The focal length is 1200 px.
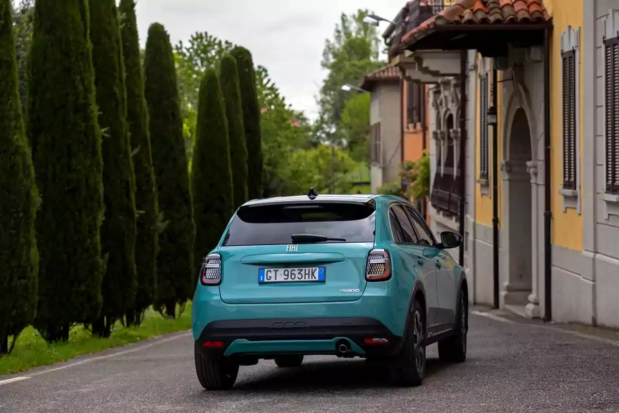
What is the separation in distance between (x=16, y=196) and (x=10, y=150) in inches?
20.8

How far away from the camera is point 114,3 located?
17.9 meters

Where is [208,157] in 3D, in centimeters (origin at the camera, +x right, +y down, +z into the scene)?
(-230, -111, 2717)

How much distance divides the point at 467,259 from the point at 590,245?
14.1 meters

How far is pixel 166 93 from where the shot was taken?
22641 mm

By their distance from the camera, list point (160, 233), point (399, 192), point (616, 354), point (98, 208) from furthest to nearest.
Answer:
point (399, 192) → point (160, 233) → point (98, 208) → point (616, 354)

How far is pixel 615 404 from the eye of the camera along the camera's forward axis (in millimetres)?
8219

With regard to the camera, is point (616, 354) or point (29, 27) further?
point (29, 27)

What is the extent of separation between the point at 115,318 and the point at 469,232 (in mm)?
13310

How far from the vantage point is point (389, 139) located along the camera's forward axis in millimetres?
68438

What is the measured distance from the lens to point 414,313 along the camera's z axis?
31.8 ft

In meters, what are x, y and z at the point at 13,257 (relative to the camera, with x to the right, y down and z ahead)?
(-3.35, 0.58, 13.56)

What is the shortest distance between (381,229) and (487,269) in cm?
1815

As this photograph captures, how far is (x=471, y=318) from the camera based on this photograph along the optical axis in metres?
21.7

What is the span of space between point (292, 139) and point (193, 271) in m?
34.1

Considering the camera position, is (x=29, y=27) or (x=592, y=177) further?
(x=29, y=27)

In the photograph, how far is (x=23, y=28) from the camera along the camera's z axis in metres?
26.9

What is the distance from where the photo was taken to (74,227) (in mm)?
15992

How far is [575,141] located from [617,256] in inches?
114

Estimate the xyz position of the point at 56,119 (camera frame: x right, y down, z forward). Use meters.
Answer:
(-3.35, -1.15, 15.88)

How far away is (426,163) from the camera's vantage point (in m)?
40.6

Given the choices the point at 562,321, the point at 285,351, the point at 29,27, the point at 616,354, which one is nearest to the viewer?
the point at 285,351

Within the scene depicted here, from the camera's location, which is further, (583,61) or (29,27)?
(29,27)
